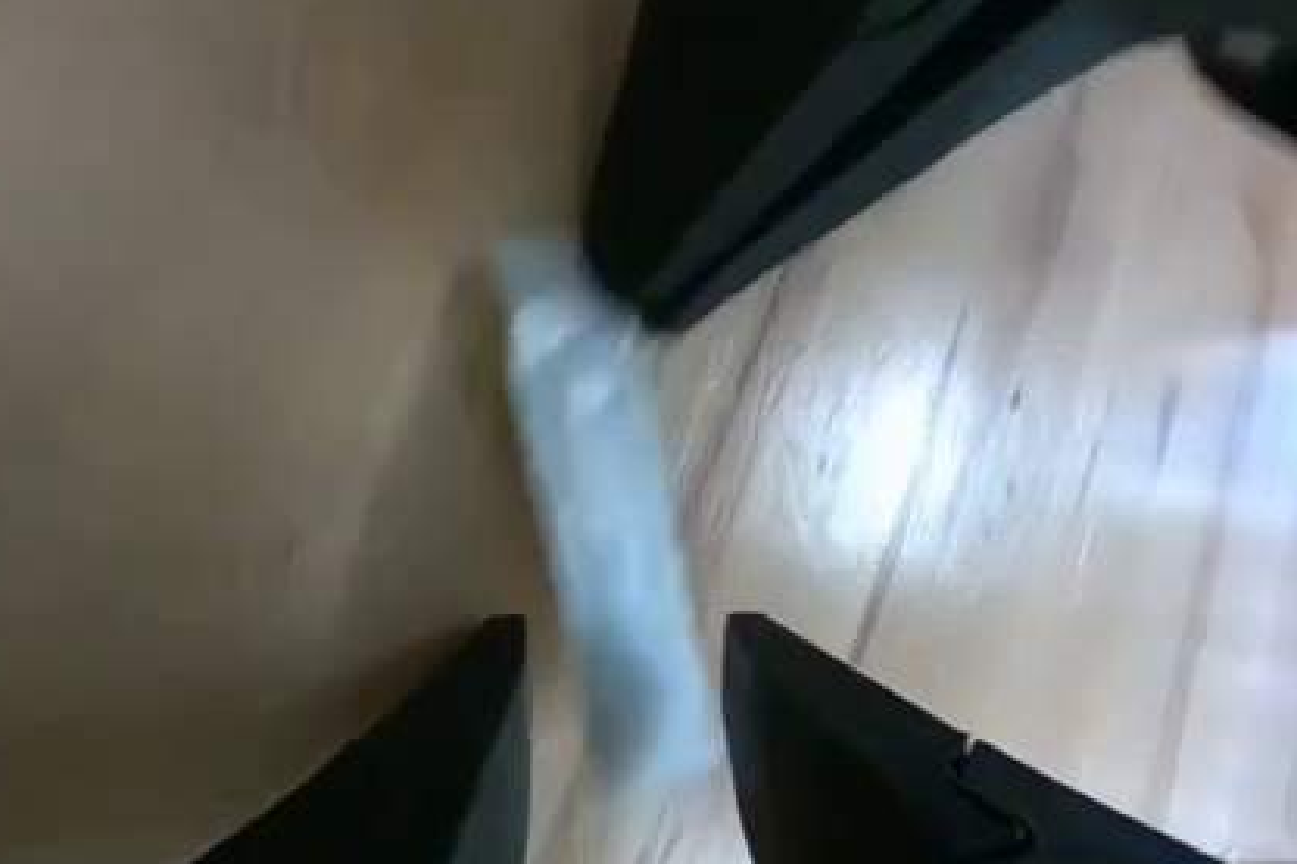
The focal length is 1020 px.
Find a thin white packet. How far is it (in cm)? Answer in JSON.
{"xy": [581, 378], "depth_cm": 11.7}
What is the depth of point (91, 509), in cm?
8.4
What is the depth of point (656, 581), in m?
0.125
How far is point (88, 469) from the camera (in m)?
0.084
